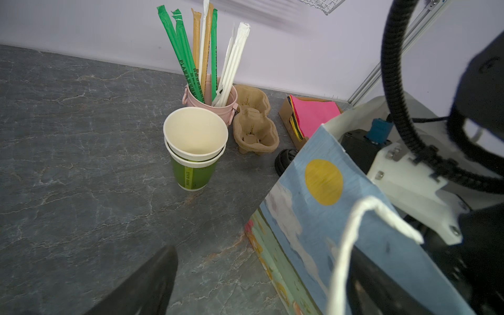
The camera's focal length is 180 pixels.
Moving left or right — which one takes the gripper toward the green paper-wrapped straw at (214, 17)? left
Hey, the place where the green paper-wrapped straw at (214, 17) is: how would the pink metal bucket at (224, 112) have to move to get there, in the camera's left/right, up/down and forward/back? 0.7 inches left, 6.2 inches up, 0.4 inches back
